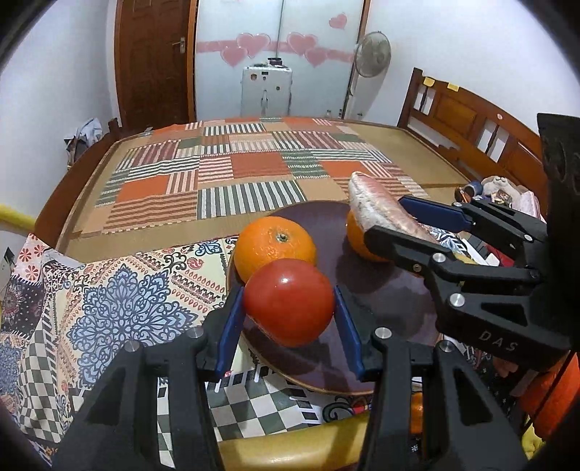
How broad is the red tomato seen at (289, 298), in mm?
Around 45 mm, I'd say.

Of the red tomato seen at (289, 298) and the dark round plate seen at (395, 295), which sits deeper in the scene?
Looks like the dark round plate.

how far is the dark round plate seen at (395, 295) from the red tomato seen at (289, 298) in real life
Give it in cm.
It's about 13.1 cm.

